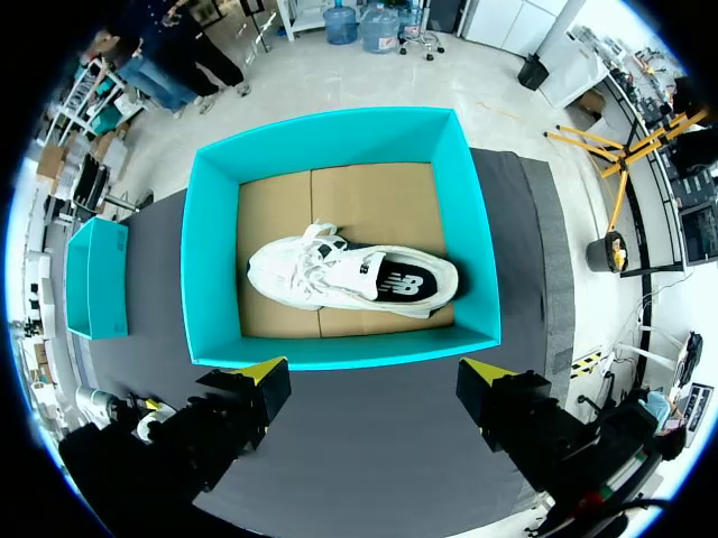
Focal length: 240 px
### The spot at (368, 447) or the spot at (482, 304), which one's closer?
Pretty sure it's the spot at (482, 304).

### hey which is further back, the spot at (186, 345) or the spot at (352, 289)
The spot at (186, 345) is further away.

### Give the 3D distance separating the spot at (482, 304) and the spot at (343, 176). I need it in metres. No need to be exact.
Around 0.29 m.

### Distance of the spot at (379, 158) relative to the spot at (359, 438), in metres? No need to be exact.
About 0.48 m.

### I want to know how far the spot at (359, 438) is from the camera. I need it in metres. No need to be exact.
It's 0.35 m away.

### Camera distance of the spot at (343, 176), in metres? No need to be exact.
0.37 m or so.

